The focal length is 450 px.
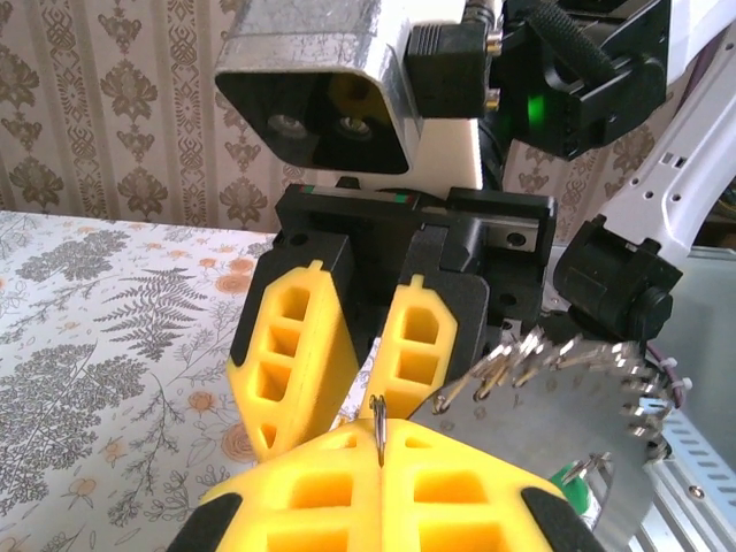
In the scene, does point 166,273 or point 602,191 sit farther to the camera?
point 602,191

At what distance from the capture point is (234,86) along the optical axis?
0.100 m

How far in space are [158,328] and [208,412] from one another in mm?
122

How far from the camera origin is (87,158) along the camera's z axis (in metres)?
0.609

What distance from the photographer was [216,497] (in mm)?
63

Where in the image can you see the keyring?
[564,414]

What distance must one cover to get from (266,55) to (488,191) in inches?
3.12

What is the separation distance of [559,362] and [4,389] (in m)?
0.407

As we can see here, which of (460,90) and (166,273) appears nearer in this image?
(460,90)

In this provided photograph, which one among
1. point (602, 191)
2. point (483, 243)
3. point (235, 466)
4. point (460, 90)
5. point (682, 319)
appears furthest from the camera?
point (602, 191)

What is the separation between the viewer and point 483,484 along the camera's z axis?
6.6cm

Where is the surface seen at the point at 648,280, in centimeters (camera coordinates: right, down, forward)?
(21.0, 0.2, 33.8)

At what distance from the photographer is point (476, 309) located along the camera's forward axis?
0.119 meters

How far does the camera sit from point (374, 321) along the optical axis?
0.591 ft

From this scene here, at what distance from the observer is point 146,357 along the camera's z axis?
39.0 centimetres

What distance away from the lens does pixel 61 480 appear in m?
0.286

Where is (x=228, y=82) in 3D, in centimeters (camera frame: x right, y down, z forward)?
(-3.2, -4.3, 9.9)

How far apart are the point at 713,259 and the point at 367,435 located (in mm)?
884
